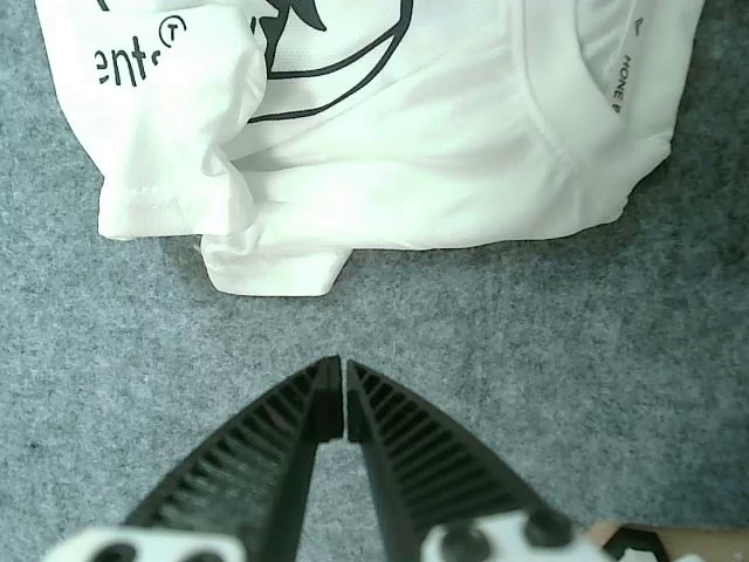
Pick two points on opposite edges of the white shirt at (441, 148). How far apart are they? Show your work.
Actual size ≈ 23.3 cm
Endpoints: (83, 148), (671, 148)
Size in the image = 671 - 83 = 588 px
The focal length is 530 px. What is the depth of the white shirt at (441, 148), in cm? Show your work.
Depth = focal length × actual size / size in the image = 530 × 23.3 / 588 = 21.0 cm
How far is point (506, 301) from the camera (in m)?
0.206
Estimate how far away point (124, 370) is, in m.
0.253
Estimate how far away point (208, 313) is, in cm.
23.8
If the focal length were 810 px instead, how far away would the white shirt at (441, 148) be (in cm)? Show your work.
Depth = focal length × actual size / size in the image = 810 × 23.3 / 588 = 32.1 cm
